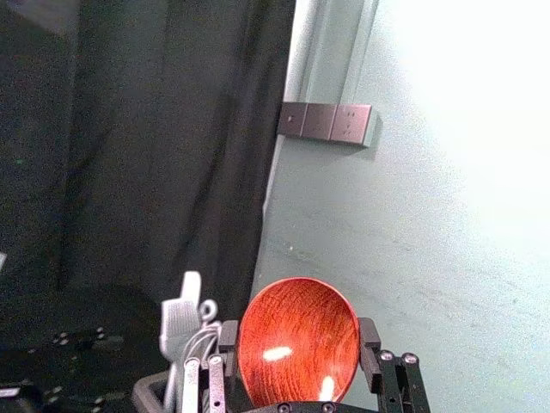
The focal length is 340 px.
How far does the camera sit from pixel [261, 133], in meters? 0.907 m
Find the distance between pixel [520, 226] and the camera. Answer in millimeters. 582 mm
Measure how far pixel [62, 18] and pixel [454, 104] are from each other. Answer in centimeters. 76.5 cm
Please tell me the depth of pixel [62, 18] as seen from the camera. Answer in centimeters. 62.8 cm
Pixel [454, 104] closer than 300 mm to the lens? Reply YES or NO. NO
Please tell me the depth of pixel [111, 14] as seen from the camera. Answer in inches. 27.0 in
